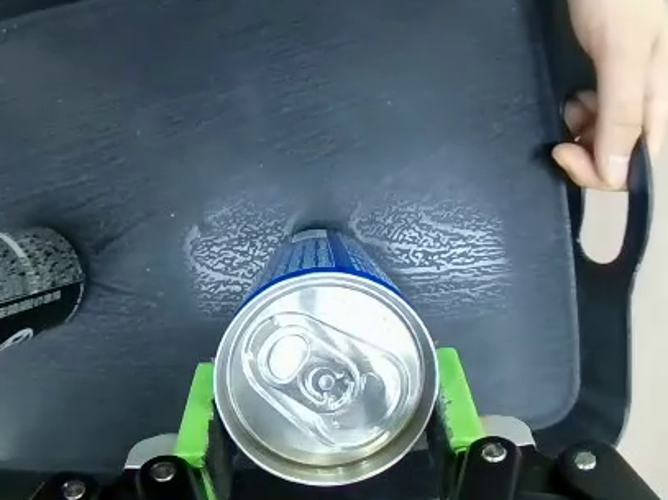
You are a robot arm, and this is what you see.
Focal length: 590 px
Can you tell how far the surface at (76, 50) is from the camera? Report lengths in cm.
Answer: 33.0 cm
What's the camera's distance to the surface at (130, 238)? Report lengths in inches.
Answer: 13.5 in
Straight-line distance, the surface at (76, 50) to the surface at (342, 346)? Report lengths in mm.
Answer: 286 mm
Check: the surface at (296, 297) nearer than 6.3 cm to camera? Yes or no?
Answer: No
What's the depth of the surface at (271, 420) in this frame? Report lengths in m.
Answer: 0.144 m
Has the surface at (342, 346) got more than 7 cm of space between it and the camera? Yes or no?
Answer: Yes
